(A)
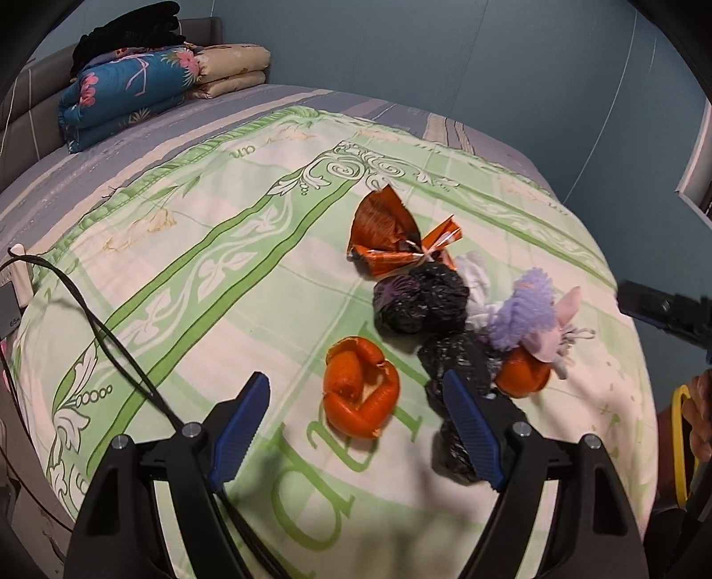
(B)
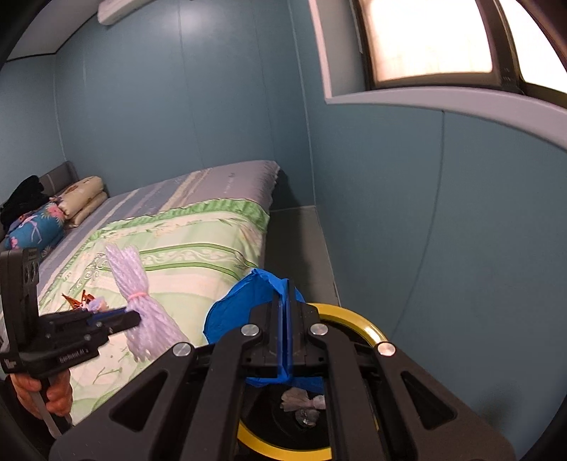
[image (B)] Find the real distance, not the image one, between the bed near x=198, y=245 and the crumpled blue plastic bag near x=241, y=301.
about 52.7 cm
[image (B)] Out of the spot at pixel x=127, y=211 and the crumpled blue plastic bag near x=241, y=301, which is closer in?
the crumpled blue plastic bag near x=241, y=301
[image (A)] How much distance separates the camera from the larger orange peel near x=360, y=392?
about 17.2 cm
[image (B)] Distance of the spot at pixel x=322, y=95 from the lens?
about 76.0 cm
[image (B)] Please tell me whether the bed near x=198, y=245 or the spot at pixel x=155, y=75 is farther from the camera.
the spot at pixel x=155, y=75
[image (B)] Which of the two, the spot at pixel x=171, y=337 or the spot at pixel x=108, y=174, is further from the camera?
the spot at pixel x=108, y=174
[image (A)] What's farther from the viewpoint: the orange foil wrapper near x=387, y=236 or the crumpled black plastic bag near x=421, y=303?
the orange foil wrapper
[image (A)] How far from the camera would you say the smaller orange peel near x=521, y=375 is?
about 19.9 cm
